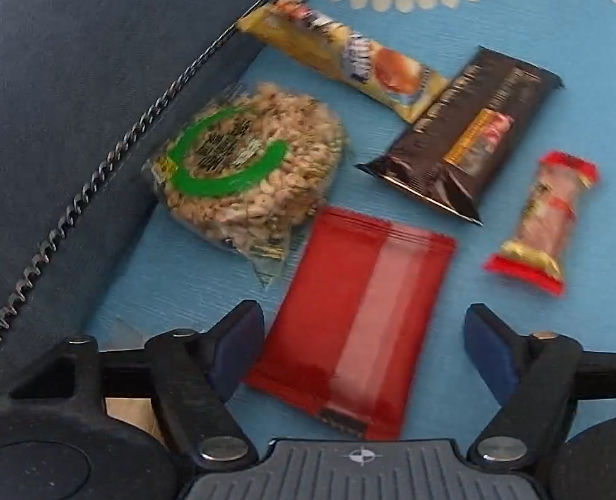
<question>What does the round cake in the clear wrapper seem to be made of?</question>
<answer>Puffed grains</answer>
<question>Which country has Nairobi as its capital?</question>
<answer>Kenya</answer>
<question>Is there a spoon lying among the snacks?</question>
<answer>No</answer>
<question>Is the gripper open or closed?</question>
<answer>Open</answer>
<question>Farther one, the small red-ended candy at (551, 214) or the yellow bar at (348, 61)?</question>
<answer>yellow bar</answer>
